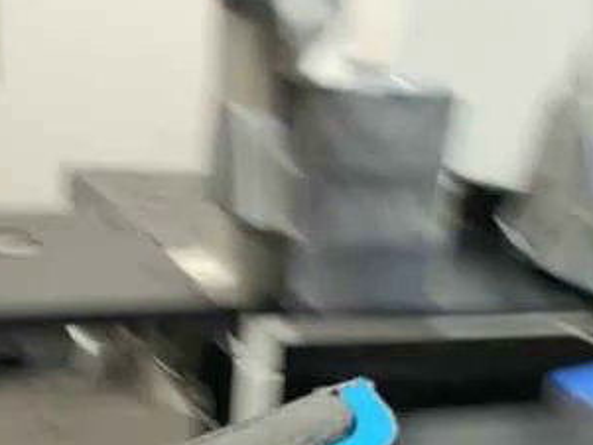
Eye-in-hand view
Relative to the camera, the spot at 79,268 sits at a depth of 37 centimeters.
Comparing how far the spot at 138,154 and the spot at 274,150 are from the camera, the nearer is the spot at 274,150.
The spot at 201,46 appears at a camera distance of 129 centimeters.
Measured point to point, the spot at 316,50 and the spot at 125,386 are 18 centimeters apart.
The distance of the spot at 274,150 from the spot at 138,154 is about 92 centimeters.
